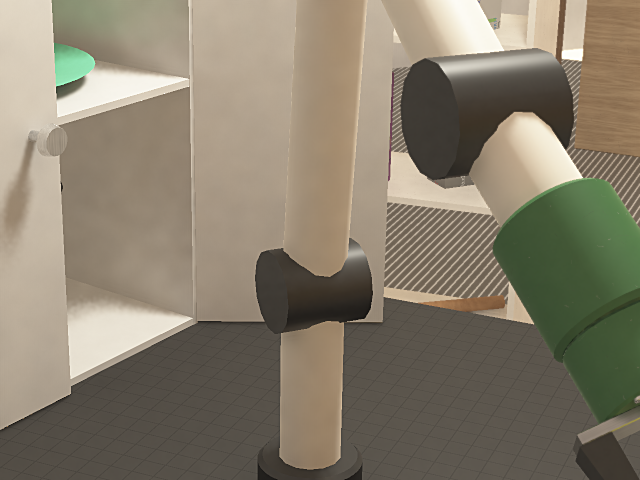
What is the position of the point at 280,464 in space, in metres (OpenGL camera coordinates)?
(-0.031, -0.175, -1.077)

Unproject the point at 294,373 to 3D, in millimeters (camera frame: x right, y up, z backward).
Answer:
(-19, -101, -1046)

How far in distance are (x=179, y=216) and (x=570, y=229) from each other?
760 millimetres

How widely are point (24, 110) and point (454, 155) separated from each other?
0.531 m

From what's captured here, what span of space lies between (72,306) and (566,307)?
2.816 feet

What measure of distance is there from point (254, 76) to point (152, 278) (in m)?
0.246

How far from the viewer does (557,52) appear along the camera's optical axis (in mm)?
4206

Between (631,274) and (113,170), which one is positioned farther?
(113,170)

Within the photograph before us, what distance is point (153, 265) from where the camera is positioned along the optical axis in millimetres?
1416

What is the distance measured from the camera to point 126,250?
1.433 metres

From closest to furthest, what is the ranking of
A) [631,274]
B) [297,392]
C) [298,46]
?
1. [631,274]
2. [298,46]
3. [297,392]

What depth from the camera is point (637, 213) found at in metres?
3.928

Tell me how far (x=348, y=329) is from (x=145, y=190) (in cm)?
24.8

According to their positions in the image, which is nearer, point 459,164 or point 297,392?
point 459,164

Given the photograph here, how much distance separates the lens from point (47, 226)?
1.180m

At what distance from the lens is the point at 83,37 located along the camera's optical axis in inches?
54.42

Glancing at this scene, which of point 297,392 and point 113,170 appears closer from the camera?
point 297,392

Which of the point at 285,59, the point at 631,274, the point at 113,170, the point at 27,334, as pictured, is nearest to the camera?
the point at 631,274

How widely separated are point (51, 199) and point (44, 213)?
1.3 centimetres

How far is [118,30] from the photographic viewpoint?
1352 millimetres

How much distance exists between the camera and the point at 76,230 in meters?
1.468

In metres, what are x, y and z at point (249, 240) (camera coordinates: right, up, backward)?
(-0.070, -0.001, -1.378)

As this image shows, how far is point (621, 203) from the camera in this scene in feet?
2.240
